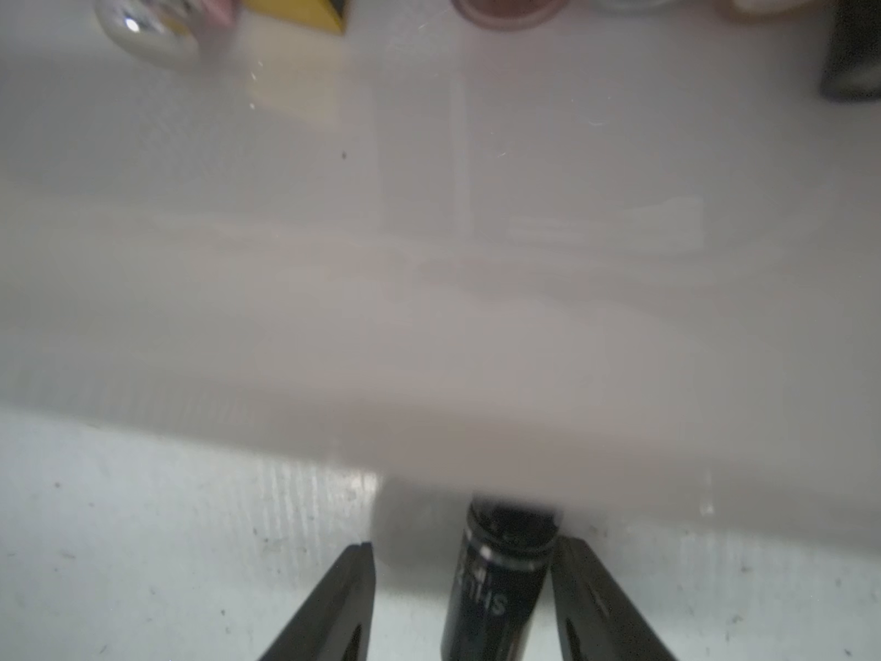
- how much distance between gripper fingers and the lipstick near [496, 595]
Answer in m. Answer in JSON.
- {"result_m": 0.013}
